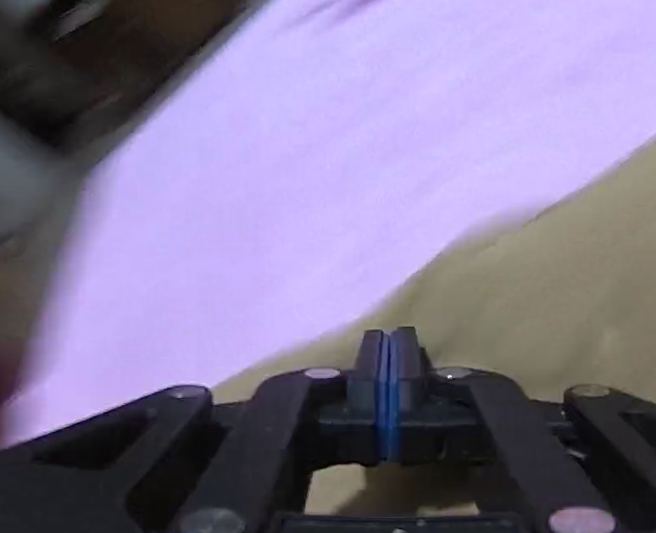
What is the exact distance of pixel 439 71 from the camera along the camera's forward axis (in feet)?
0.779

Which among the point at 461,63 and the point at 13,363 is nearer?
the point at 461,63

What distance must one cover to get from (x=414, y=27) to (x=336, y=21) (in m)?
0.090

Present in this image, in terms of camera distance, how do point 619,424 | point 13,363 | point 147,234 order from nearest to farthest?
1. point 619,424
2. point 147,234
3. point 13,363

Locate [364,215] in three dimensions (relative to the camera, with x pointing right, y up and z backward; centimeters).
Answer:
(1.3, 1.8, -22.8)

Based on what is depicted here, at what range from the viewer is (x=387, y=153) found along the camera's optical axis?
23.6 cm

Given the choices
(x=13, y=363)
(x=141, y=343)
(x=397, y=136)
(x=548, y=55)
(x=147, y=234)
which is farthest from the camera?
(x=13, y=363)

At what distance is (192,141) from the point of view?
1.420ft

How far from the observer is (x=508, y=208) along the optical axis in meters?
0.175

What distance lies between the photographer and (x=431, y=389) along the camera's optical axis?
0.333 feet

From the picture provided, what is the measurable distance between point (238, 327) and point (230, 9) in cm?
223.2

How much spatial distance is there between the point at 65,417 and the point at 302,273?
221 mm

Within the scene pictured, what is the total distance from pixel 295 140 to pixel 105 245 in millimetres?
237

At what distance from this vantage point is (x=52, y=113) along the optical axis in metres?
4.196

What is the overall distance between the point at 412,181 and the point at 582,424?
0.145 metres

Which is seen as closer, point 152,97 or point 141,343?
point 141,343

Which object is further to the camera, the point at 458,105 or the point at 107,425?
the point at 458,105

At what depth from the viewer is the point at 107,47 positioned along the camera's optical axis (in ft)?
7.912

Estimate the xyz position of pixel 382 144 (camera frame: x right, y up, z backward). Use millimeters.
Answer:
(21, 47, -243)

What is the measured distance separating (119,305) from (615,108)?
312 millimetres

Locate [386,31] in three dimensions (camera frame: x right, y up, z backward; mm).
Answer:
(27, 113, -292)

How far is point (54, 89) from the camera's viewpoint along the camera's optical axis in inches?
162.52

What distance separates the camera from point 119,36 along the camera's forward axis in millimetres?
2364
